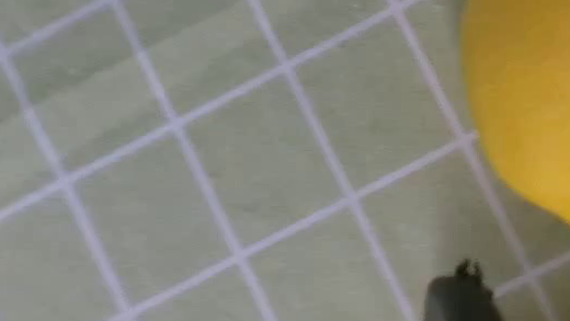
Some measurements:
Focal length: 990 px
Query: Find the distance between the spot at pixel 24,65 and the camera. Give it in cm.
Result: Approx. 31.1 centimetres
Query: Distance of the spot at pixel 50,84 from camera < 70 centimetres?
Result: Yes
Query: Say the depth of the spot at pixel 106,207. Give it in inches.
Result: Approx. 12.4 inches
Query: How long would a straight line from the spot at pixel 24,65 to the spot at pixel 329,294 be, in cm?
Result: Approx. 12.2 centimetres
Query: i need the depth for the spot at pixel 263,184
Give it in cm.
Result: Approx. 31.9 centimetres
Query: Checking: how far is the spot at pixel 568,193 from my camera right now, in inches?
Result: Approx. 11.2 inches
